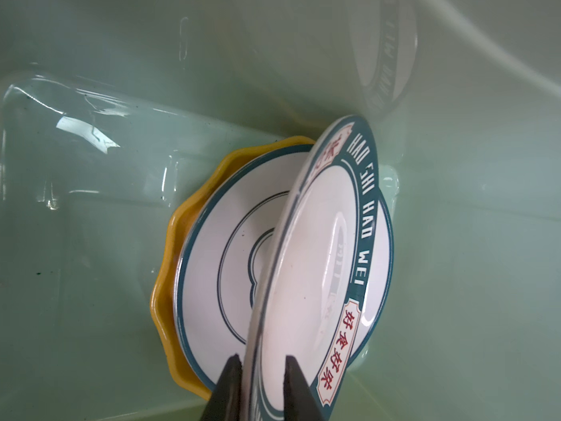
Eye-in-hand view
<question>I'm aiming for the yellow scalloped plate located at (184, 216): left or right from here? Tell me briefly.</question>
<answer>Left for the yellow scalloped plate.</answer>
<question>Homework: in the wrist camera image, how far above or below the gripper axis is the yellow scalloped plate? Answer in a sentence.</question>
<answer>Nudge it 1.7 cm up.</answer>
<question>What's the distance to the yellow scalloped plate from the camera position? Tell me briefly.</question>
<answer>15.6 cm or so.</answer>
